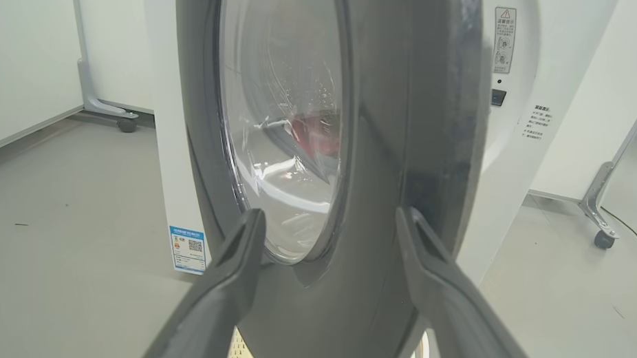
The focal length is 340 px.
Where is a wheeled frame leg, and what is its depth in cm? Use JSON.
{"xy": [589, 204], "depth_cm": 115.0}
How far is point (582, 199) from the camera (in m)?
1.159
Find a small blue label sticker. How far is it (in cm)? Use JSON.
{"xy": [188, 239], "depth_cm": 63.1}
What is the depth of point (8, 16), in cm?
84.1
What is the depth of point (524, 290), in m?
0.826
